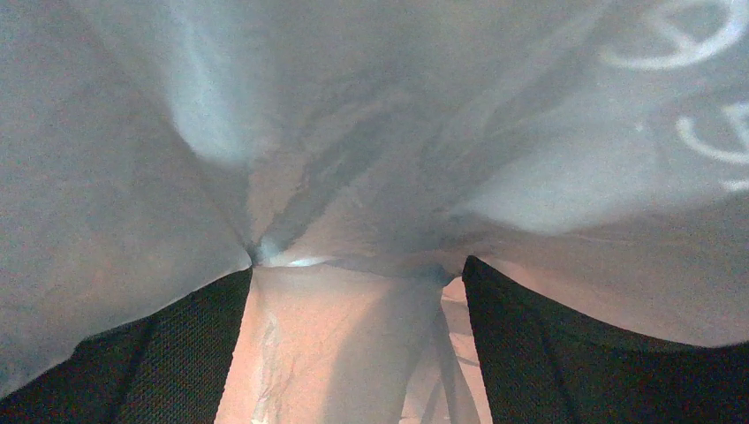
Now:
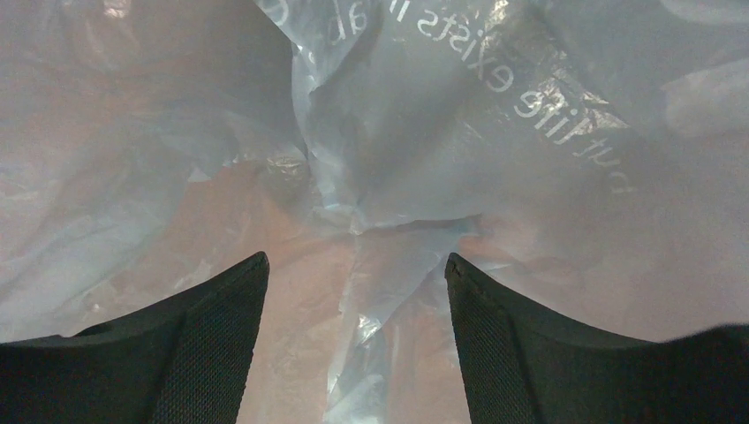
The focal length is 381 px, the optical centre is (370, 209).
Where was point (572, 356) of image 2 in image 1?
on the gripper
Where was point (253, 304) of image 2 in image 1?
on the gripper
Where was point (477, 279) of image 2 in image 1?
on the gripper
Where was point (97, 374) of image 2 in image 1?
on the gripper
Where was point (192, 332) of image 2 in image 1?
on the gripper
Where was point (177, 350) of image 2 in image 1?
on the gripper
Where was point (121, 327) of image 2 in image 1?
on the gripper
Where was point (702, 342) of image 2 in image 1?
on the gripper
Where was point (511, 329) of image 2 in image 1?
on the gripper
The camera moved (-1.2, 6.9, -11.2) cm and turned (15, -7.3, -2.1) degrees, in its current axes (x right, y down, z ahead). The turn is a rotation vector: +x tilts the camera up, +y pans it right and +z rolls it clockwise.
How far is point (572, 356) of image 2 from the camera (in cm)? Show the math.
In image 1: it moves with the camera, so can't triangulate
Depth ≈ 5.5 cm
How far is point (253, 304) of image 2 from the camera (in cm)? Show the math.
In image 1: it moves with the camera, so can't triangulate
Depth ≈ 12.8 cm
